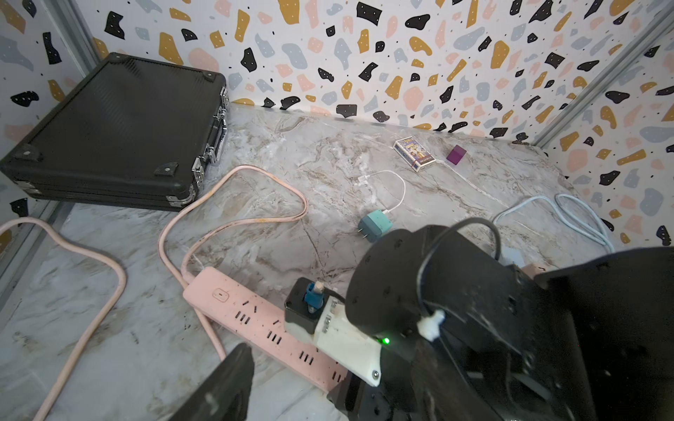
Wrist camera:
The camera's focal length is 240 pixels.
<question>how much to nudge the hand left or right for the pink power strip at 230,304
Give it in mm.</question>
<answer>115 to the left</answer>
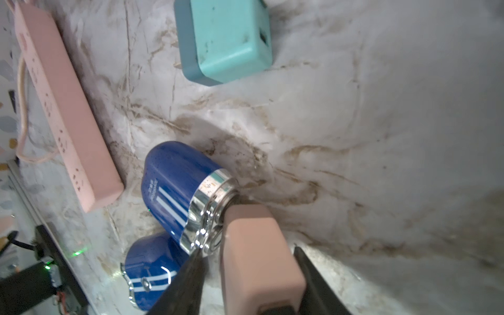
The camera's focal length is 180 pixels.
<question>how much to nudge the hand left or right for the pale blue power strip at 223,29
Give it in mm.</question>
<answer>12 to the left</answer>
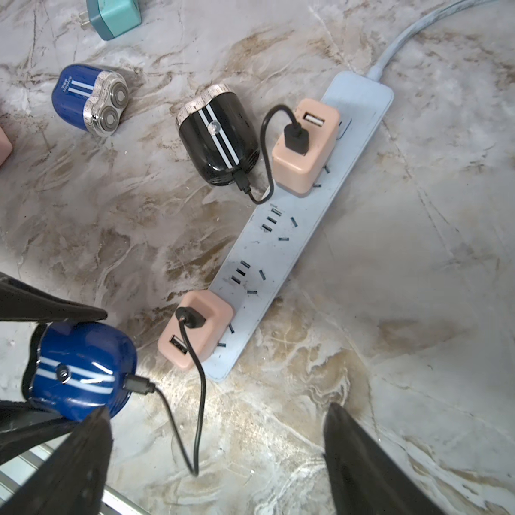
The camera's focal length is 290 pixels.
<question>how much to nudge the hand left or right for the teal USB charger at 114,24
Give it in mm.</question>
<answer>106 to the left</answer>
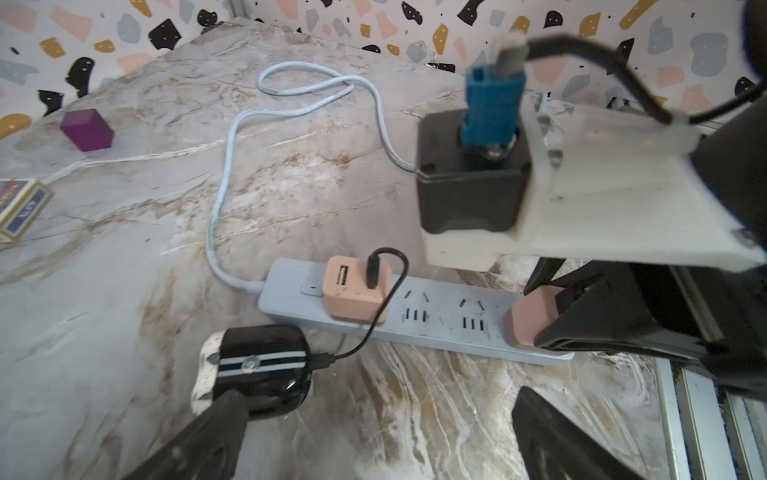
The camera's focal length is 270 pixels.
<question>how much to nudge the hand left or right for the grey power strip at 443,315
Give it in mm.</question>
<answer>47 to the right</answer>
